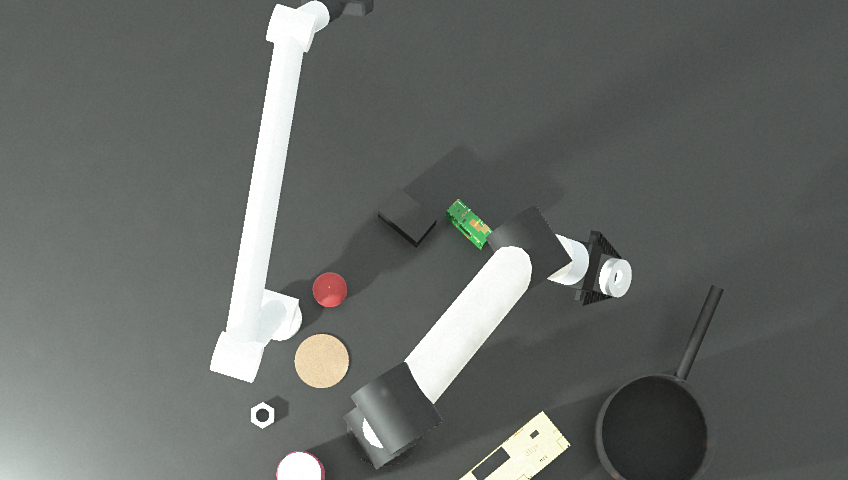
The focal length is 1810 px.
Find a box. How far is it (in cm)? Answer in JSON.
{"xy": [468, 223], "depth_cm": 313.6}
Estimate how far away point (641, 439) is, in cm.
315.4
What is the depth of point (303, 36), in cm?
272.7
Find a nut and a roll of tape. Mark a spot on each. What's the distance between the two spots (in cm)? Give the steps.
Nut: pixel (256, 410), depth ≈ 312.7 cm
Roll of tape: pixel (620, 280), depth ≈ 305.2 cm
Difference across the image ≈ 66.1 cm
Depth difference = 312.7 − 305.2 = 7.5 cm
Straight-line distance = √(difference across the image² + depth difference²) = √(66.1² + 7.5²) = 66.5 cm
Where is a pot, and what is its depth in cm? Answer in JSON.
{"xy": [660, 420], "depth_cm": 316.0}
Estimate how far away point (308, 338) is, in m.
3.164
